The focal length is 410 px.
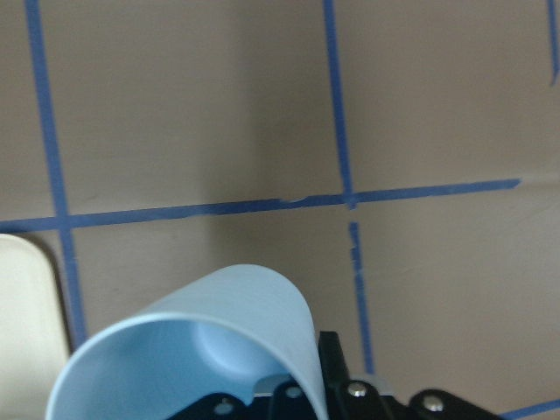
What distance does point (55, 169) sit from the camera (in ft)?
1.039

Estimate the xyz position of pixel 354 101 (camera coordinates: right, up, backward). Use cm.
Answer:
(6.6, 10.1, -37.0)

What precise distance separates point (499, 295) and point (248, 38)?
1.133 ft

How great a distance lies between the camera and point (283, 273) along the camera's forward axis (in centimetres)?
36.0

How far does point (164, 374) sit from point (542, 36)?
0.472 m

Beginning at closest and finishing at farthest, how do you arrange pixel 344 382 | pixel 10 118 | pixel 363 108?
1. pixel 344 382
2. pixel 10 118
3. pixel 363 108

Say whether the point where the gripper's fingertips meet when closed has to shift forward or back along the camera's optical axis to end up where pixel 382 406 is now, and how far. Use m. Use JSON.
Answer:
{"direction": "back", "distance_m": 0.053}

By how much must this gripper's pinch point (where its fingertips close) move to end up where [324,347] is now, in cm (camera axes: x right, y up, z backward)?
(0.2, 0.9, 1.7)

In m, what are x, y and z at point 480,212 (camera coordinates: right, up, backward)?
(0.197, -0.001, -0.403)

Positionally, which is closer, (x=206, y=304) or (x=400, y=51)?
(x=206, y=304)

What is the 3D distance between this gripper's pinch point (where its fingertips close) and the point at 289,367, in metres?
0.048

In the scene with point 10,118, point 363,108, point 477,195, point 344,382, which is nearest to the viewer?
point 344,382

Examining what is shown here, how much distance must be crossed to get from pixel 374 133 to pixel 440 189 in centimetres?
8.7

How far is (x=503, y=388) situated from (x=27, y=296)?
0.450m

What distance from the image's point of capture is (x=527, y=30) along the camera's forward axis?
0.411 m

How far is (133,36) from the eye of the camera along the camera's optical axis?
12.84 inches

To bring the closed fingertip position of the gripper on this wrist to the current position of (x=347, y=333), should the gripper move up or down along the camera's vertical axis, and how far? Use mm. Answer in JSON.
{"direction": "down", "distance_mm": 55}

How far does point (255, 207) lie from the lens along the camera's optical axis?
35.2 centimetres

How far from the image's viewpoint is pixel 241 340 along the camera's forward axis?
197 mm

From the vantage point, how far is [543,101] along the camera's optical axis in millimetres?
417

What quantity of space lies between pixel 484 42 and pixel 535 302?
269 mm

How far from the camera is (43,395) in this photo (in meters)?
0.317

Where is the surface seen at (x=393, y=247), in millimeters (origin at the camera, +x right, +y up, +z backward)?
(104, -34, -382)

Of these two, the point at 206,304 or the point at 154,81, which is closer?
the point at 206,304

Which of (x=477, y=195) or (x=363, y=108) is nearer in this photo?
(x=363, y=108)

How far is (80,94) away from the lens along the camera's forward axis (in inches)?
12.55

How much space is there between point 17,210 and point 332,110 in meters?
0.270
